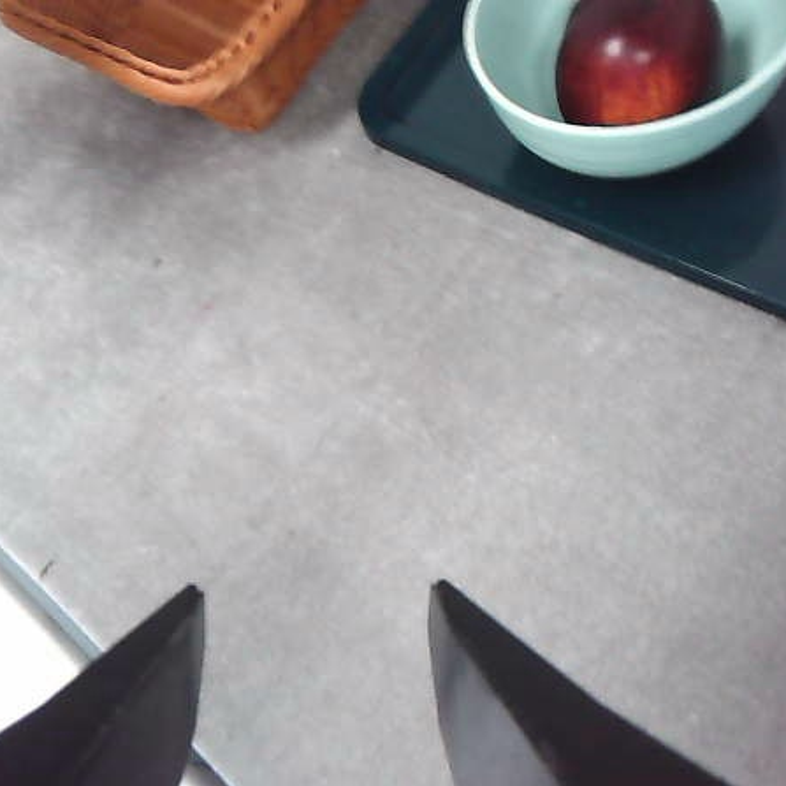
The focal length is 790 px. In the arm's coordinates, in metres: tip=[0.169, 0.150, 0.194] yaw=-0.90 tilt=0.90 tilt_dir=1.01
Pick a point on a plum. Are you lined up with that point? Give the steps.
Plum: pixel (635, 58)
Going straight down, the gripper lands at: (509, 723)
Gap right in the image ≈ 0.076 m
Gap up in the image ≈ 0.212 m
Image right, in the arm's axes = (cos(yaw), sin(yaw)) = (cos(-0.90), sin(-0.90)) = (0.622, -0.783)
Image up, in the arm's axes = (-sin(yaw), cos(yaw)) = (0.783, 0.622)
Move = gap right * image right + gap up * image up = 0.076 * (0.622, -0.783) + 0.212 * (0.783, 0.622) = (0.213, 0.072) m
Goal = tip + move = (0.169, 0.150) + (0.213, 0.072) = (0.382, 0.222) m
Distance to move = sqrt(0.213^2 + 0.072^2) = 0.225 m
Lined up (within 0.02 m)? 0.225 >= 0.02, so no
